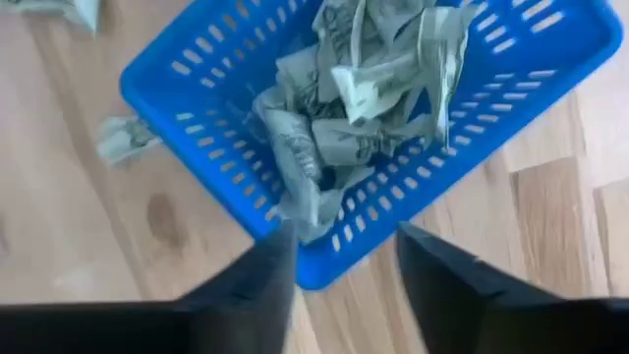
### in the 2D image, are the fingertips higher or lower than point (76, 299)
Higher

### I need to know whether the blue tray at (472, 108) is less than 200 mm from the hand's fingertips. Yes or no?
Yes

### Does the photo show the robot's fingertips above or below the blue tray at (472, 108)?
Below

